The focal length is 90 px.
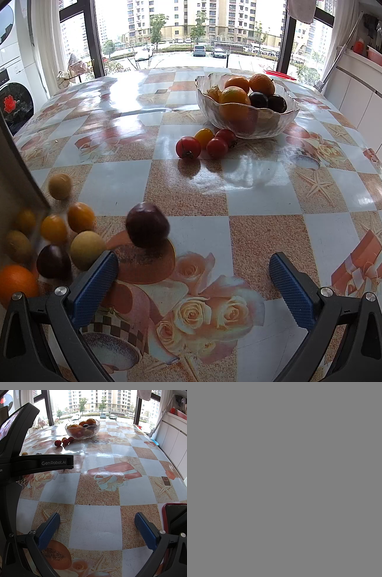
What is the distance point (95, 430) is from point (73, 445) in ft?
0.29

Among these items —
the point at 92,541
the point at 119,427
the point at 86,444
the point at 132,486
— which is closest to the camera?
the point at 92,541

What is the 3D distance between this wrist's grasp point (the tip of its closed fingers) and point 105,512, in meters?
0.01

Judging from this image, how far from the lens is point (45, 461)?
0.294 ft

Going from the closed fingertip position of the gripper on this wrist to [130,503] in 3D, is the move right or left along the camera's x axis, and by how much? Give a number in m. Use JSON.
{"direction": "right", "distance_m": 0.049}

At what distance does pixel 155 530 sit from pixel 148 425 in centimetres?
233.2

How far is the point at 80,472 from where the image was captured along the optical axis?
6.56 inches

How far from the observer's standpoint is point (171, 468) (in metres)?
0.17

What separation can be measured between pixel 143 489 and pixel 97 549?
12.0cm

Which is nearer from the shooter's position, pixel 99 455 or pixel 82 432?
pixel 99 455

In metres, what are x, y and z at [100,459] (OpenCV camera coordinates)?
(0.014, -0.053, 0.191)

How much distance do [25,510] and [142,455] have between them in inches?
11.53

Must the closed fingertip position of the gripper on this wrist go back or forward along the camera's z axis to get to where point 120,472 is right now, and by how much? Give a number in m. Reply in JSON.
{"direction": "forward", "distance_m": 0.036}

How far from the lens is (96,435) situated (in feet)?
0.96

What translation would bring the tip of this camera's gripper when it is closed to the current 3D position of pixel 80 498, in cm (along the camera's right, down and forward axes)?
(-2.6, -2.1, 0.4)

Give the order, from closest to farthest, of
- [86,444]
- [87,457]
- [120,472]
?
[120,472] → [87,457] → [86,444]

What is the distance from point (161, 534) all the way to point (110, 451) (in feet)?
0.68

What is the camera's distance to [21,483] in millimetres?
159

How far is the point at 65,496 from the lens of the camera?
0.439 feet

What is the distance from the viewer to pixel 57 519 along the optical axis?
3.99 inches

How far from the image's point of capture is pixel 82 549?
0.276 feet

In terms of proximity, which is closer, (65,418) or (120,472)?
(120,472)

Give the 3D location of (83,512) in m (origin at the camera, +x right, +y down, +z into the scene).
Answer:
(-0.014, 0.040, 0.117)

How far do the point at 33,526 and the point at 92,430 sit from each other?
0.29 metres

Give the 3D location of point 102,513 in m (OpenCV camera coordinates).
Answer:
(0.012, 0.041, 0.115)

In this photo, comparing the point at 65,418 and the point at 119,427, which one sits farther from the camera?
the point at 65,418

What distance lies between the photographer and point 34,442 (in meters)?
0.32
